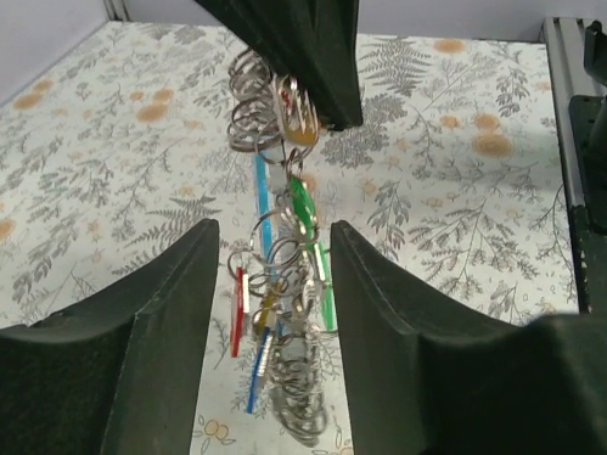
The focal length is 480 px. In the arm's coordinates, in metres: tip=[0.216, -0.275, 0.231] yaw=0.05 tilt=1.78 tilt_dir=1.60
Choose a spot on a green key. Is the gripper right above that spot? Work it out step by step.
Green key: at (303, 206)
Going straight down, the gripper lands at: (282, 289)
Error right in the image: about 0.009 m
Error up in the image: about 0.029 m
Image right, in the arm's axes = (cos(yaw), sin(yaw)) = (cos(0.05), sin(0.05)) = (0.999, 0.050)
Image up, in the arm's axes = (-sin(yaw), cos(yaw)) = (-0.050, 0.999)
Move = error right * image right + error up * image up = 0.009 * (0.999, 0.050) + 0.029 * (-0.050, 0.999) = (0.008, 0.029) m
Target = tip + move = (0.216, -0.275) + (0.008, 0.029) = (0.224, -0.246) m
Length of the move = sqrt(0.008^2 + 0.029^2) = 0.030 m
Lined up (within 0.02 m)? 0.030 >= 0.02, so no
